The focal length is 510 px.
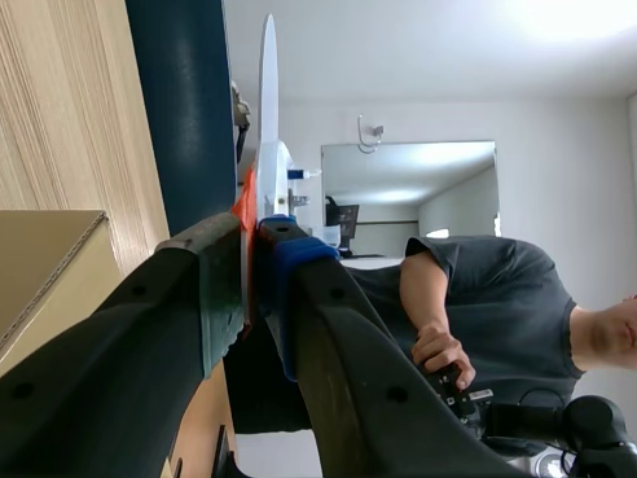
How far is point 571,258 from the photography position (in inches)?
100.67

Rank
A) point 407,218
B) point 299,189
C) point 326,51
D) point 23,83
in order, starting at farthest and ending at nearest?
point 407,218, point 299,189, point 326,51, point 23,83

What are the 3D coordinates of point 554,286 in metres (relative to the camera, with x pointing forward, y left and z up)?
(1.177, -0.541, -0.109)

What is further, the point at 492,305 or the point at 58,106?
the point at 492,305

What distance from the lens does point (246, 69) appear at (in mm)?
2189

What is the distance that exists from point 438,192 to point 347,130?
2.521 feet

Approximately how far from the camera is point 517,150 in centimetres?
258.1

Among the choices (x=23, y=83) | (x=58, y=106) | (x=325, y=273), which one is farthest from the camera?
(x=58, y=106)

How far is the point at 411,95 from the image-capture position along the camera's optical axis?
2520mm

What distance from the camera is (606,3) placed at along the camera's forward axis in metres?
1.694

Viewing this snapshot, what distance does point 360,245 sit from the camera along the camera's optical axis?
310.1 cm

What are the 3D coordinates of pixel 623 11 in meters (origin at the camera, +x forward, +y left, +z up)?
(1.744, -1.058, 0.792)

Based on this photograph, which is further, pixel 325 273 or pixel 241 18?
pixel 241 18

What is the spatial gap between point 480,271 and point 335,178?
179.2 cm

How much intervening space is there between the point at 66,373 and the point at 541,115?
9.336 feet

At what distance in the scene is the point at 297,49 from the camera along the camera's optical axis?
6.613 ft

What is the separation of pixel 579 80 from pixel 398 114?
33.54 inches

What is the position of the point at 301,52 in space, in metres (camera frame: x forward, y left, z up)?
(2.043, 0.072, 0.763)

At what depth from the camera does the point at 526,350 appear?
1147 mm

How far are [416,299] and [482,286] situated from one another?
0.661 feet

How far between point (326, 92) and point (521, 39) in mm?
913

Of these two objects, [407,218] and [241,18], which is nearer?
[241,18]

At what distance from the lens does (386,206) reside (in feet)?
10.191
